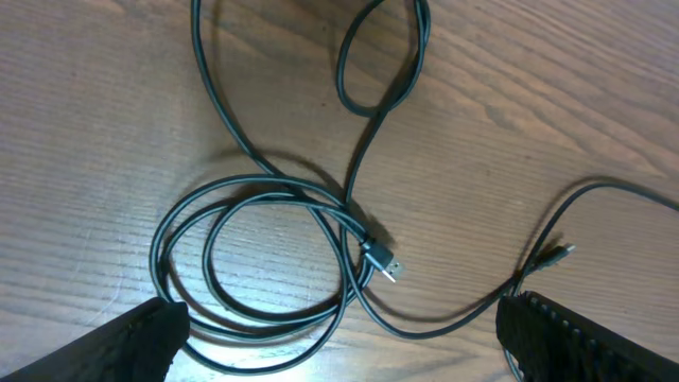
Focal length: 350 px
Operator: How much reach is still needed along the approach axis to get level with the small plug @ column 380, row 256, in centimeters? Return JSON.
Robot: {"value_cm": 11.8}
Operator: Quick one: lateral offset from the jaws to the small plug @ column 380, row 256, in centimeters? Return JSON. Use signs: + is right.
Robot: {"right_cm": 2.6}
